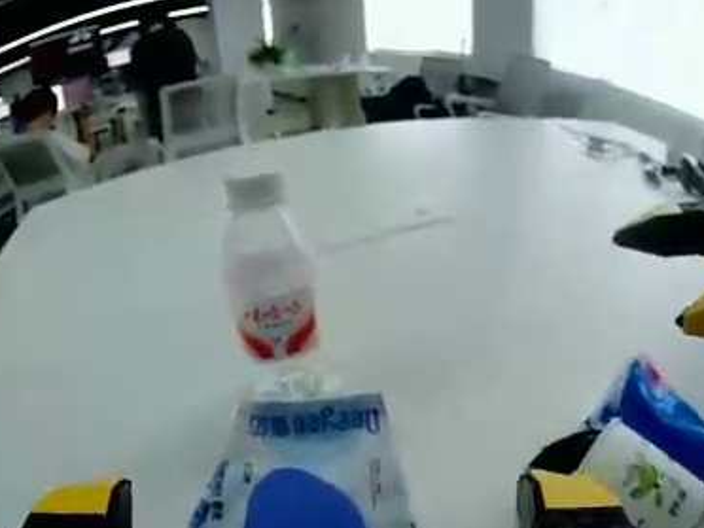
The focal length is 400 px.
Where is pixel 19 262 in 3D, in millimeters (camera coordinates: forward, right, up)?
(518, -567, 23)

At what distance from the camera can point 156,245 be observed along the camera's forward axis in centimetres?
52.1

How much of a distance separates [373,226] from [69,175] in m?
1.91

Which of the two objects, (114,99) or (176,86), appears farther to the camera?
(114,99)

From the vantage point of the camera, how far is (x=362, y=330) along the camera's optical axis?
360 mm

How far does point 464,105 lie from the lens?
2.31 metres

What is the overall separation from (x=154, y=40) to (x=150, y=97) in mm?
388

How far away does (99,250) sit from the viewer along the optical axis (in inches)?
20.61

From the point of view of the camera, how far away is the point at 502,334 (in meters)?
0.35

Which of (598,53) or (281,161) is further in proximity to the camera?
(598,53)

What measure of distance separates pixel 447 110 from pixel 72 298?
2.38m

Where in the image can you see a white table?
(502, 279)

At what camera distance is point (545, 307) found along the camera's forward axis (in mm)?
382

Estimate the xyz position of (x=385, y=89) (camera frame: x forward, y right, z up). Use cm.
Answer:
(277.5, 26.3, 128.9)

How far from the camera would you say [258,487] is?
21.3cm

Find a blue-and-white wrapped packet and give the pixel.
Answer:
[668,415]

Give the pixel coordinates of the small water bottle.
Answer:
[269,288]

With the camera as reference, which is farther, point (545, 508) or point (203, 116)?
point (203, 116)

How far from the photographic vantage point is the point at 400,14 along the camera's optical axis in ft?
11.38

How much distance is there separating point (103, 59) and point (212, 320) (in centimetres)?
324.3
